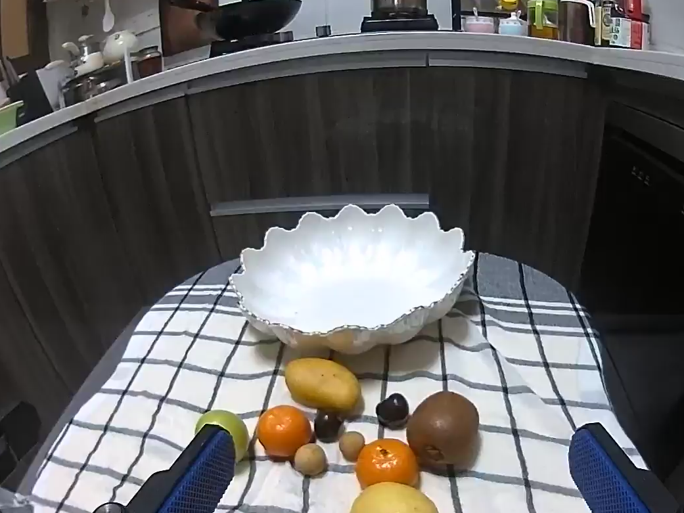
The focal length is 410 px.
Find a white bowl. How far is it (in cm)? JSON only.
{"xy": [353, 281], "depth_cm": 53.6}
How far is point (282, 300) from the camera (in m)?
0.498
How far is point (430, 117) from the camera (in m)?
0.823
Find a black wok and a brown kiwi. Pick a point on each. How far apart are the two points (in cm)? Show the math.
Black wok: pixel (248, 18), depth ≈ 83.0 cm
Brown kiwi: pixel (445, 423), depth ≈ 29.5 cm
Offset across the image ≈ 97.7 cm
Depth offset = 83.0 − 29.5 = 53.5 cm
Straight-line distance = √(offset across the image² + depth offset²) = √(97.7² + 53.5²) = 111.4 cm
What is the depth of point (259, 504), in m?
0.282
